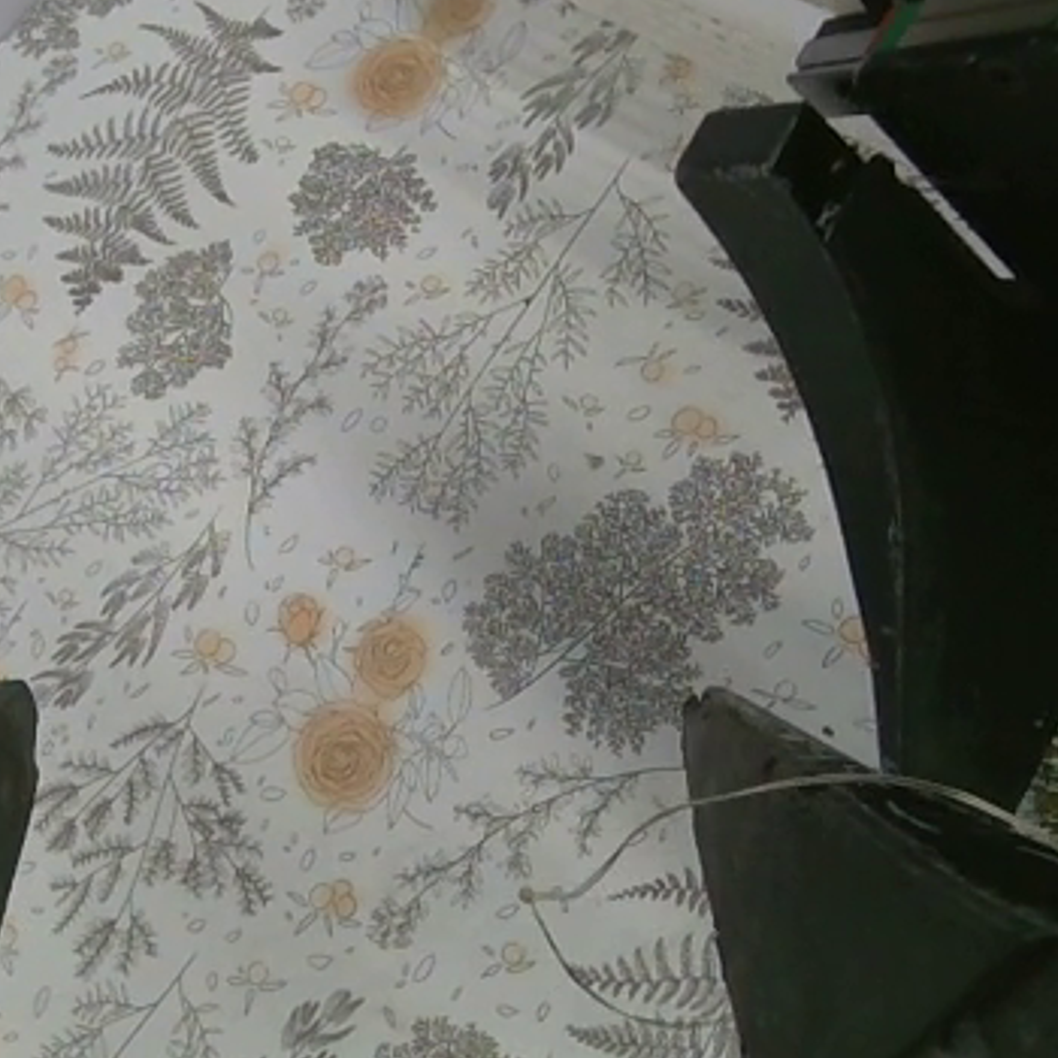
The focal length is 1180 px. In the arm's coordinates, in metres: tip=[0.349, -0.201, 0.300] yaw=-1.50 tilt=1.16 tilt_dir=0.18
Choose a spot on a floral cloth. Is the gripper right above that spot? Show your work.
Floral cloth: at (285, 385)
Spot straight below the gripper: (564, 835)
Offset right in the picture: about -0.105 m
Offset up in the picture: about 0.181 m
Picture right, in the arm's axes = (cos(yaw), sin(yaw)) = (cos(-1.50), sin(-1.50)) = (0.071, -0.997)
Picture up, in the arm's axes = (-sin(yaw), cos(yaw)) = (0.997, 0.071)
Move = offset right * picture right + offset up * picture up = -0.105 * (0.071, -0.997) + 0.181 * (0.997, 0.071) = (0.173, 0.118) m
Goal = tip + move = (0.349, -0.201) + (0.173, 0.118) = (0.522, -0.083) m
Length of the move = sqrt(0.173^2 + 0.118^2) = 0.209 m
Lined up (within 0.02 m)? 0.209 >= 0.02, so no
